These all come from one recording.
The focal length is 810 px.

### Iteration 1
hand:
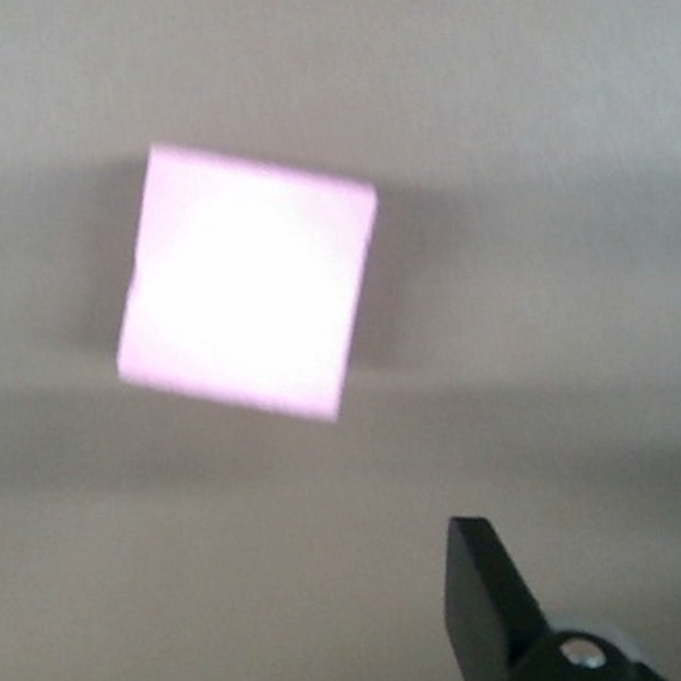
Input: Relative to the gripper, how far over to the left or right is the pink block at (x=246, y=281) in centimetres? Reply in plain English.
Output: Close to 0.6 centimetres right.

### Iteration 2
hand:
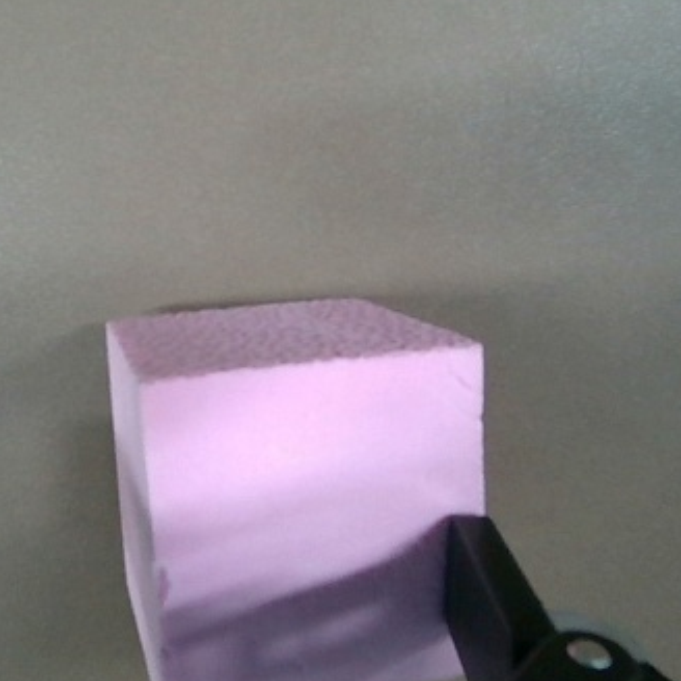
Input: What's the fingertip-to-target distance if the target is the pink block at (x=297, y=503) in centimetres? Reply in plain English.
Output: Approximately 3.8 centimetres.

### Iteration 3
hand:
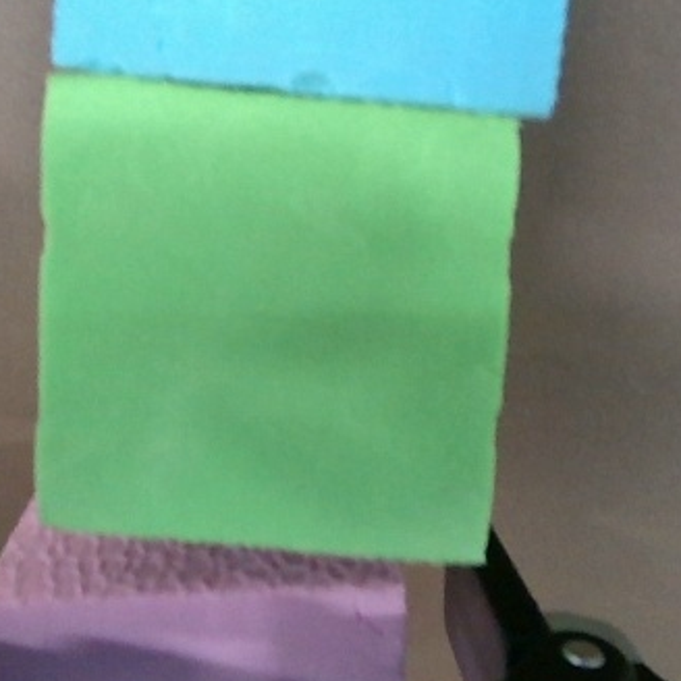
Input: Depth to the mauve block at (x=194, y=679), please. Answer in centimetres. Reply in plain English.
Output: That's 11.2 centimetres.

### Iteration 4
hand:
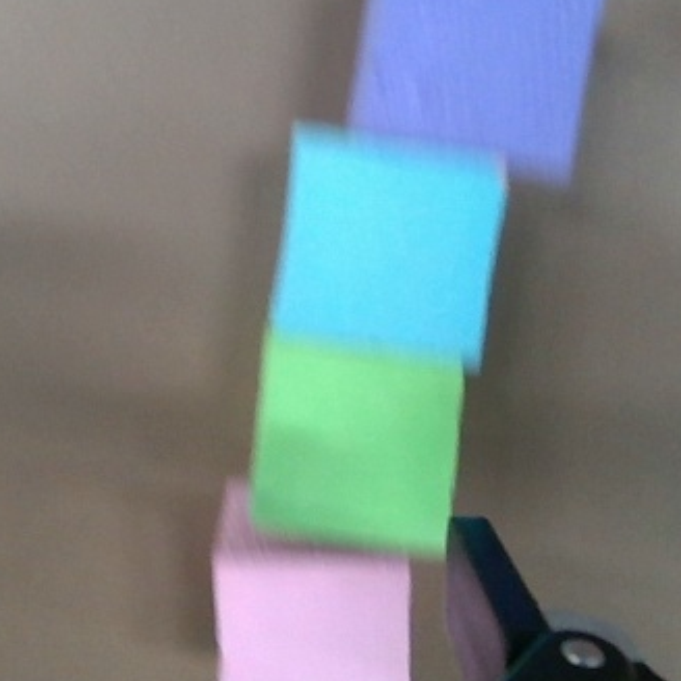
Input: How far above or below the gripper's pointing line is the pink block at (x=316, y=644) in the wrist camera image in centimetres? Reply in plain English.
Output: Looks like 5.6 centimetres down.
